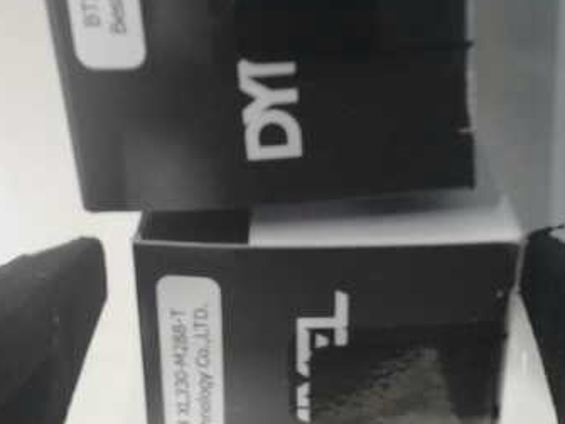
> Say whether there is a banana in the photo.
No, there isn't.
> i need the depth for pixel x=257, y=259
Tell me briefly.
The z-distance from the camera to pixel x=257, y=259 is 13.2 cm.
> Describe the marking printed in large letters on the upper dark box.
The light-coloured letters "DY", partly cut off
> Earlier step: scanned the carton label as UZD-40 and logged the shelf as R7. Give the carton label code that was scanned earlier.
The carton label was scanned as UZD-40.
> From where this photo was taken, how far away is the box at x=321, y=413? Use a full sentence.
The box at x=321, y=413 appears at a camera distance of 14.1 cm.
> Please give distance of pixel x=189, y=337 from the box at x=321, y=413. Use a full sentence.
The estimated distance from the box at x=321, y=413 to pixel x=189, y=337 is 2.0 cm.
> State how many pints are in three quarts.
Six pints
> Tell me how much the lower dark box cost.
Can't tell from the photo
